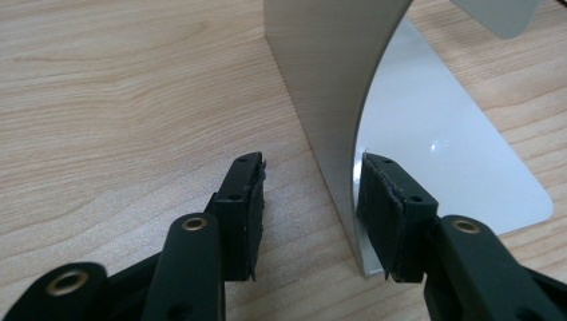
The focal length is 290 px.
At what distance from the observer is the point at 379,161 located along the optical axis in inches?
3.45

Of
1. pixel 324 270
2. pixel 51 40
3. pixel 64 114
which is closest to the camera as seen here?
pixel 324 270

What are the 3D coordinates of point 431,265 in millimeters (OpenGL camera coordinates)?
(33, -24, -65)

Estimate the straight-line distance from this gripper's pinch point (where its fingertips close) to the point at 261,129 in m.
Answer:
0.033

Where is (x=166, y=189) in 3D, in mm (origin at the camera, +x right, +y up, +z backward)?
(-46, -11, -113)

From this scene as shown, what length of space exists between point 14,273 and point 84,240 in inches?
0.87

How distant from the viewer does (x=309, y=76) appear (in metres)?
0.094

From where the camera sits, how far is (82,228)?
10.4 cm

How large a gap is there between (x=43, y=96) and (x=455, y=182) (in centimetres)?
18.9

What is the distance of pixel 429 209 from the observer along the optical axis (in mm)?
66

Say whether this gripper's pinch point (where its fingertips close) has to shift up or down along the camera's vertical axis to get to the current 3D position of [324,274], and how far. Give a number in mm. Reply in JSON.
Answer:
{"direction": "down", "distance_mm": 31}

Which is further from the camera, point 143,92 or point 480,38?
point 480,38

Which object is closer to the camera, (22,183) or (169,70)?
(22,183)

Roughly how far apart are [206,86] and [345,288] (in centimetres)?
10.9

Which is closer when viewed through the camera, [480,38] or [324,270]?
[324,270]

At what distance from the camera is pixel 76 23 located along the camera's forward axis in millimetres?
165

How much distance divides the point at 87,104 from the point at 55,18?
3.04 inches

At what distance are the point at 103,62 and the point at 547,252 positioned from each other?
0.211 m

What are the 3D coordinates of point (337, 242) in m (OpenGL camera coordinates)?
(0.019, -0.029, -0.104)

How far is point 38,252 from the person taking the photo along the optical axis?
0.100 m

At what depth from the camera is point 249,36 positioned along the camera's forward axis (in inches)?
6.43

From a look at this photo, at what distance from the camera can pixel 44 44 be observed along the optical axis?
15.5 centimetres

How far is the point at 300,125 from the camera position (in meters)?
0.132

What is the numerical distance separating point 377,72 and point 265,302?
12.1 centimetres

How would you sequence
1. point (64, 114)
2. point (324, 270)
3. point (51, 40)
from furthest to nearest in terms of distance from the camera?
point (51, 40) > point (64, 114) > point (324, 270)

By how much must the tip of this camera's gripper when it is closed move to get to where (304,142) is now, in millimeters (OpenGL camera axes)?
(-1, 16, -13)

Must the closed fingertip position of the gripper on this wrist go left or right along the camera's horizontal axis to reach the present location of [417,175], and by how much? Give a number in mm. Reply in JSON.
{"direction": "right", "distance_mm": 44}
